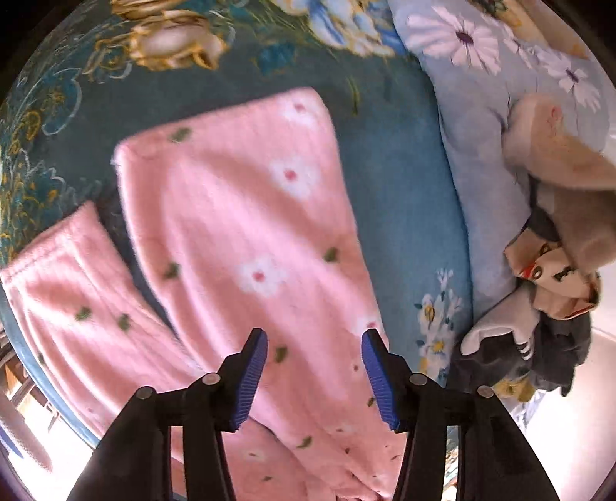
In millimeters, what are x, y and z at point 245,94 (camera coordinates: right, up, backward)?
(-54, 155, -169)

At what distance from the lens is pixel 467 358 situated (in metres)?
0.254

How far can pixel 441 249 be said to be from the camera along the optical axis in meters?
0.243

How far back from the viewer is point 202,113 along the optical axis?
0.163 m

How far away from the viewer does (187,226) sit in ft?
0.517

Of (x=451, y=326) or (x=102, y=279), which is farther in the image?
(x=451, y=326)

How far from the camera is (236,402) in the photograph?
0.220ft

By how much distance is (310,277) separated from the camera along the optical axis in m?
0.190

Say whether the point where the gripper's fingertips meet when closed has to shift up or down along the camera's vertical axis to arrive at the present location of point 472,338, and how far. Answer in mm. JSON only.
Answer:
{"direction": "down", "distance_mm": 58}

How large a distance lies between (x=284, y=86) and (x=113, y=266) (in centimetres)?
22.5

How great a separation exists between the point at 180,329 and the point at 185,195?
0.102 m

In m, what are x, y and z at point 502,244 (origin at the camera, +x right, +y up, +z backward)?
(0.241, 0.027, -0.216)

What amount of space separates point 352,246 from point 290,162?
8.7 centimetres

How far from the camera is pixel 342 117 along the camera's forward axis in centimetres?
19.2

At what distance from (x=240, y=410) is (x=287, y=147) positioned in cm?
17.6

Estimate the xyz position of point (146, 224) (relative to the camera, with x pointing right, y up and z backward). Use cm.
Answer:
(-11.8, 3.1, -14.6)

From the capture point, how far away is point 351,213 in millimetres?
200

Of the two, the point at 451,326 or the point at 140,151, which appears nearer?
the point at 140,151

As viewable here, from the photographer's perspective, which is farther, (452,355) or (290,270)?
(452,355)

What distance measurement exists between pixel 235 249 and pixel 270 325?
0.067 metres

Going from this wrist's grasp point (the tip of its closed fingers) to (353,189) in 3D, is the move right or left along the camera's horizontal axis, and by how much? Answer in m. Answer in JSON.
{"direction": "right", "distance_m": 0.044}

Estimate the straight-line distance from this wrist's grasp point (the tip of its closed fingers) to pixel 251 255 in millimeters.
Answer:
74

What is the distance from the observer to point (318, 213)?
0.612 feet

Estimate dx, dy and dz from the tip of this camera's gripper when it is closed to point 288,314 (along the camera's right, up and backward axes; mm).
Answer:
(-13, -5, -62)

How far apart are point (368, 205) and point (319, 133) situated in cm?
8.1
